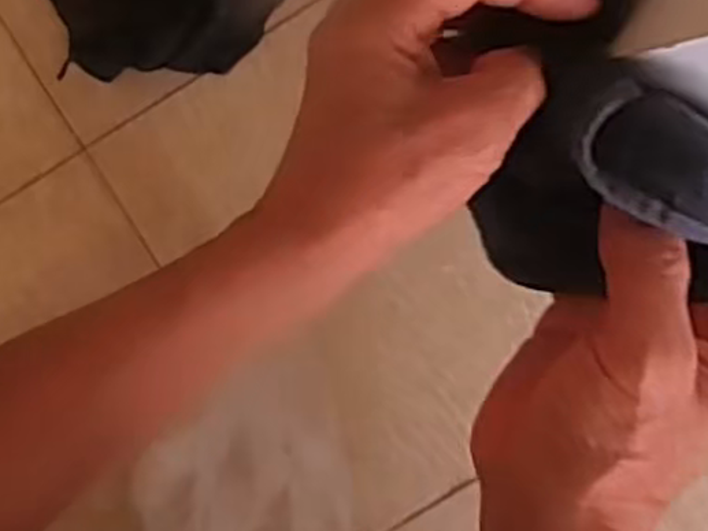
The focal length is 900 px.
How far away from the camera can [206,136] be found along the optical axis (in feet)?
1.662

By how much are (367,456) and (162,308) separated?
0.965ft

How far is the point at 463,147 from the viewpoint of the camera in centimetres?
27.9

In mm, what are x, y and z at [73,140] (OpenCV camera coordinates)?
(-160, -71, 489)

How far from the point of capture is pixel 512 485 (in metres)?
0.320

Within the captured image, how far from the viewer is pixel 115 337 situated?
0.893ft

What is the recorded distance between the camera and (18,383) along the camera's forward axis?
262 mm

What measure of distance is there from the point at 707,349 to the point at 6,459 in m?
0.212

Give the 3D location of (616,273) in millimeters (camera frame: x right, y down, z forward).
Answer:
(74, 1, 305)

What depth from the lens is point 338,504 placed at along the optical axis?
1.649ft

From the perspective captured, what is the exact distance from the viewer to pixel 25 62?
1.568 feet

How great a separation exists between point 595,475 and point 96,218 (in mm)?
305

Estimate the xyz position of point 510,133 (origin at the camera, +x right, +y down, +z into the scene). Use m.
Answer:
(0.041, -0.039, 0.284)

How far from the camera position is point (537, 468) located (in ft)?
1.024

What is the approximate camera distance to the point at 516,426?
31.9 cm
